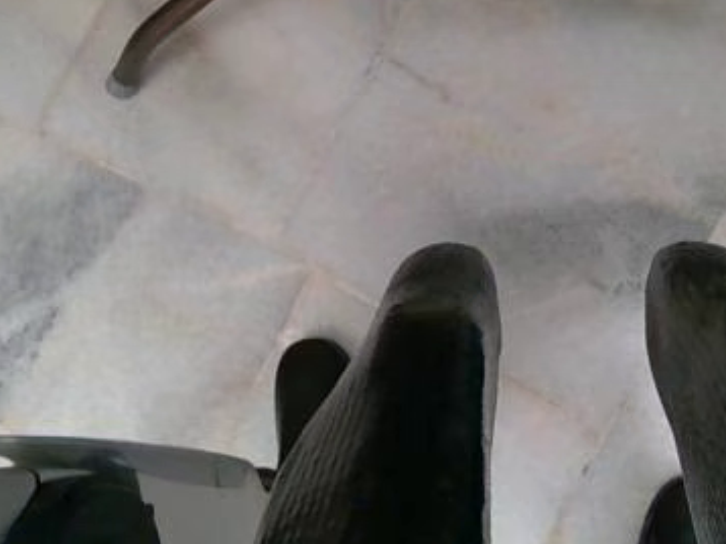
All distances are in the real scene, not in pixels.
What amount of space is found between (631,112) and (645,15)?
0.09 meters

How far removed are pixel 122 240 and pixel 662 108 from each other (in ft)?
1.60

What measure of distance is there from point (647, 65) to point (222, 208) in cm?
38.7

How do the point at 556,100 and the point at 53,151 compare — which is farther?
the point at 53,151

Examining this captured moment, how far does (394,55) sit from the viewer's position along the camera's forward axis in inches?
28.07

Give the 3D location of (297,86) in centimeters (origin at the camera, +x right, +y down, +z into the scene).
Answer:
(-5.7, -16.6, 73.7)

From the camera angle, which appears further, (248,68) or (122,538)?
(248,68)

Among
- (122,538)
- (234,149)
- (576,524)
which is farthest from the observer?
(234,149)

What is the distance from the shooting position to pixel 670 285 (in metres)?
0.09

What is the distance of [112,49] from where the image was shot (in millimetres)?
801

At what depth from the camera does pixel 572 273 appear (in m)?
0.65

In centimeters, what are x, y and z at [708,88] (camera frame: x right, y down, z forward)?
(28.1, -14.8, 63.0)

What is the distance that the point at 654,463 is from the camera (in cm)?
61.1

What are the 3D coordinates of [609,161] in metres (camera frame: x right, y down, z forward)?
(0.202, -0.089, 0.648)

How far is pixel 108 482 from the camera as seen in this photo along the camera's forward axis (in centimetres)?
34.6

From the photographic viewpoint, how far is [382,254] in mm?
694

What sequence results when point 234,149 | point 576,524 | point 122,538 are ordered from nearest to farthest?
point 122,538, point 576,524, point 234,149

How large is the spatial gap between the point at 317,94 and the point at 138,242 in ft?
0.68

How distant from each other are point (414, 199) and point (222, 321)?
196 millimetres

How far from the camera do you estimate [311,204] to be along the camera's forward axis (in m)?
0.72

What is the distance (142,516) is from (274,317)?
0.36 m

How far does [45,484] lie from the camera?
12.66 inches

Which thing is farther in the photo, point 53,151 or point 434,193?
point 53,151
